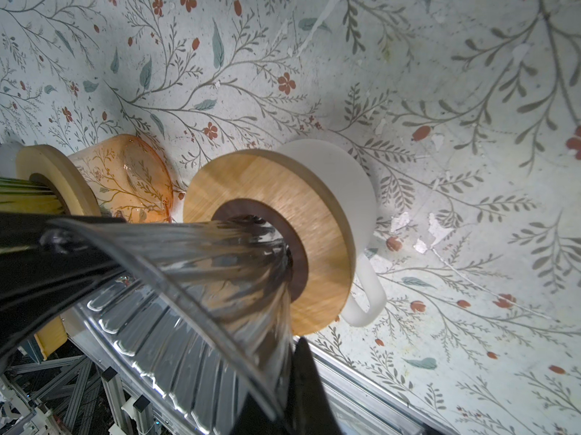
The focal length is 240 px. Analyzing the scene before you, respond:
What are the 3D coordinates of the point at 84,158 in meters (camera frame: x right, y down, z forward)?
(-0.191, -0.052, 0.224)

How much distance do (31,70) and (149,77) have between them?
0.760 feet

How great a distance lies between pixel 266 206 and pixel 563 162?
0.546 ft

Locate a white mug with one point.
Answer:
(344, 169)

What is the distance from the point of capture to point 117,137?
0.265m

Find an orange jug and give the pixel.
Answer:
(129, 177)

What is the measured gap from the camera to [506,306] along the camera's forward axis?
17.7 centimetres

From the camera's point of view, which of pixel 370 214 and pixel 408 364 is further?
pixel 408 364

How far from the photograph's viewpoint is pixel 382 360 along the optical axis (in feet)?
0.808

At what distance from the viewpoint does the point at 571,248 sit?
14.9 centimetres

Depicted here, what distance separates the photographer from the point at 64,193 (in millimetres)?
193

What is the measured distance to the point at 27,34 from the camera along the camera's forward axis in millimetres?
297

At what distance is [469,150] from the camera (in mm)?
152

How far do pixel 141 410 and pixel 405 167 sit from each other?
2.607ft

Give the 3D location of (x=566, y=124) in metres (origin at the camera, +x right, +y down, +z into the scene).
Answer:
(0.147, -0.047, 0.130)

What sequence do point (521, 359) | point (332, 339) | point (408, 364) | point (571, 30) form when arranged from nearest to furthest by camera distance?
point (571, 30)
point (521, 359)
point (408, 364)
point (332, 339)

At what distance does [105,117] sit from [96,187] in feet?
0.403

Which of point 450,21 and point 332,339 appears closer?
point 450,21

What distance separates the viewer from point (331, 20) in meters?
0.157
